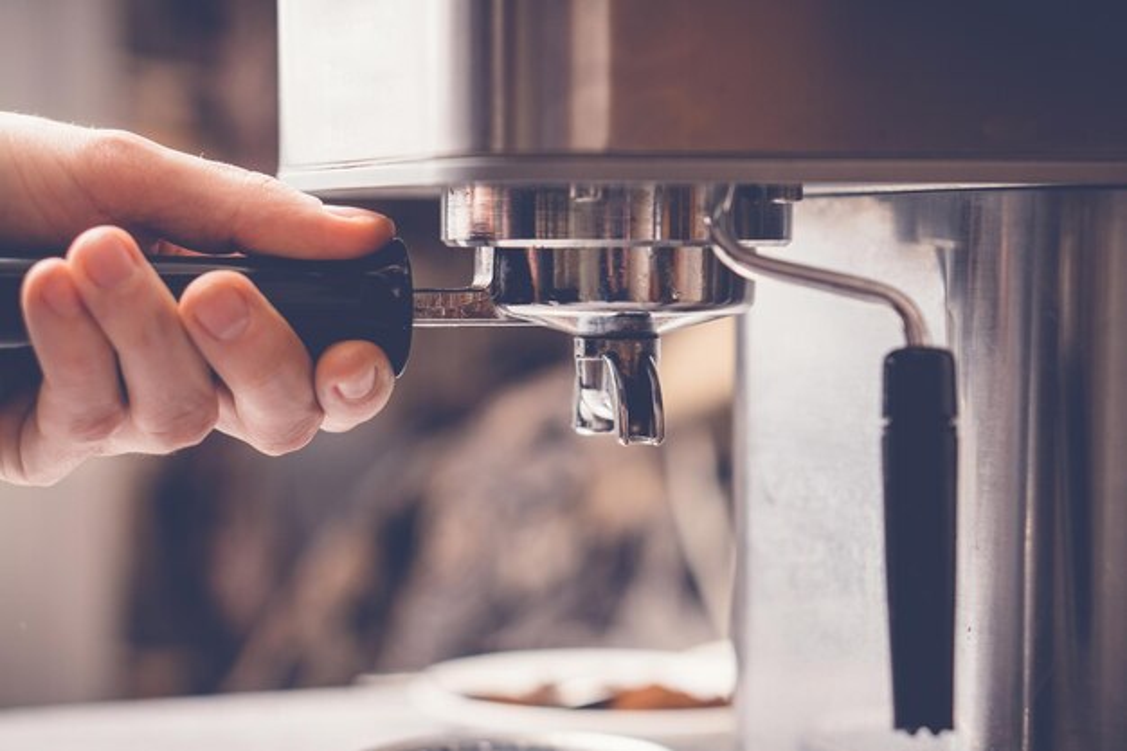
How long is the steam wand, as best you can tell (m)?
approximately 0.13 m
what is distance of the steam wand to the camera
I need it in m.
approximately 0.57 m
